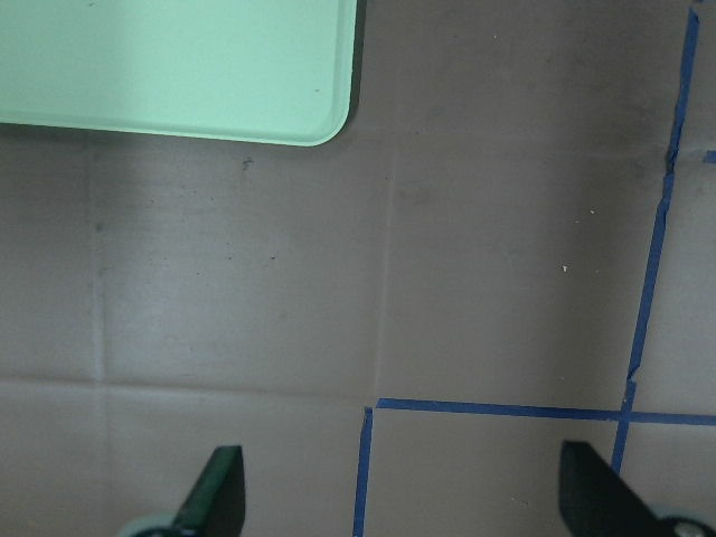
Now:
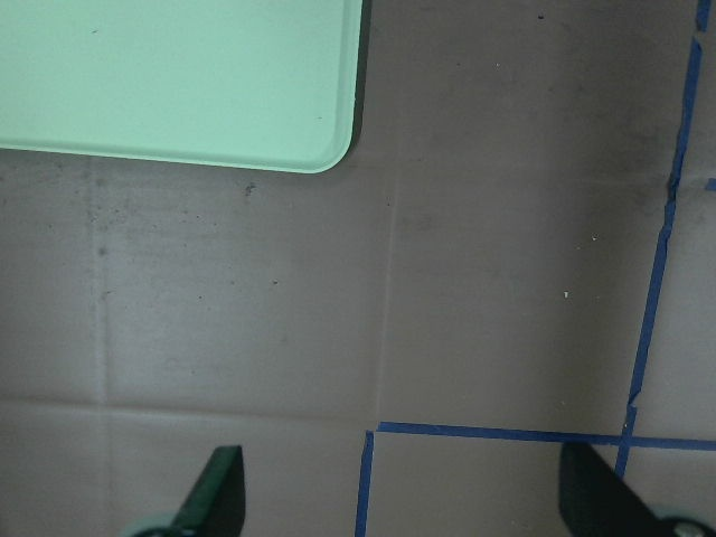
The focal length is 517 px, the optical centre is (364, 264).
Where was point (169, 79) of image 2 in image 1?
[166, 52]
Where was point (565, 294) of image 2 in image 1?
[564, 268]
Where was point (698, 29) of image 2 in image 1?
[695, 1]
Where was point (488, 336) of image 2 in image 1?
[487, 311]
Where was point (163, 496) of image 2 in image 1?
[162, 474]
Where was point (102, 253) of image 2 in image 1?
[99, 229]
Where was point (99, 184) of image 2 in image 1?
[95, 158]
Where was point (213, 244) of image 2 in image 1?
[210, 219]
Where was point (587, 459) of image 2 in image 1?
on the gripper
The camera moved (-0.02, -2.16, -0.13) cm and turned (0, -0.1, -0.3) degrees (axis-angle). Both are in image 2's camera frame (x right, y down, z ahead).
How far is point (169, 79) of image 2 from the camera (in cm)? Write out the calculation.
In image 1: (166, 52)
Lens distortion: small
With the camera's turn undone = (166, 52) rotated by (0, 0.1, 0.3) degrees = (168, 51)
Disparity in y = 51 − 79 = -28 px
Pixels from centre = 51 − 264 = -213 px
Depth = (focal length × move down − pixels from centre × move ahead) ÷ disparity = (517 × (-2.16) − (-213) × (-0.13)) ÷ (-28) = (-1116.72 − 27.69) ÷ (-28) = -1144.41 ÷ (-28) = 40.9 cm
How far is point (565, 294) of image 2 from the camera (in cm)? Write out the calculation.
In image 1: (564, 268)
Lens distortion: small
With the camera's turn undone = (564, 268) rotated by (0, 0.1, 0.3) degrees = (565, 269)
Disparity in y = 269 − 294 = -25 px
Pixels from centre = 269 − 264 = 5 px
Depth = (focal length × move down − pixels from centre × move ahead) ÷ disparity = (517 × (-2.16) − 5 × (-0.13)) ÷ (-25) = (-1116.72 − (-0.65)) ÷ (-25) = -1116.07 ÷ (-25) = 44.6 cm
